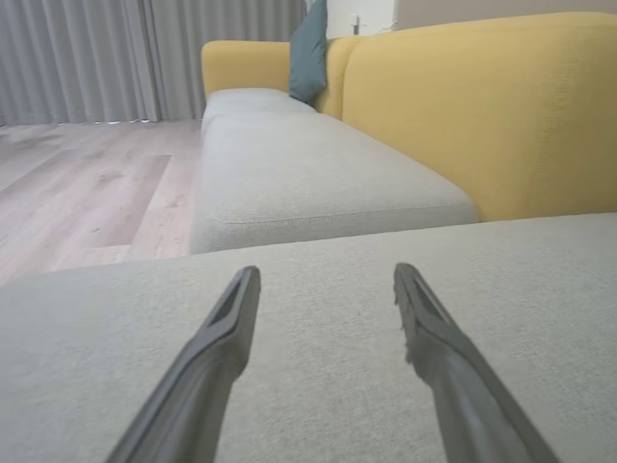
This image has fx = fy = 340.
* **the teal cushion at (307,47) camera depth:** 69.7 in.
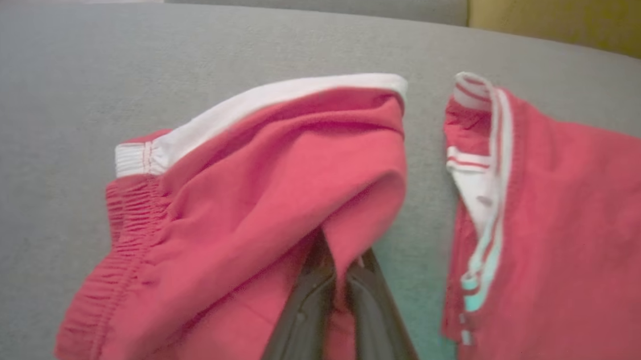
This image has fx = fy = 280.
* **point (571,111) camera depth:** 9.7 in.
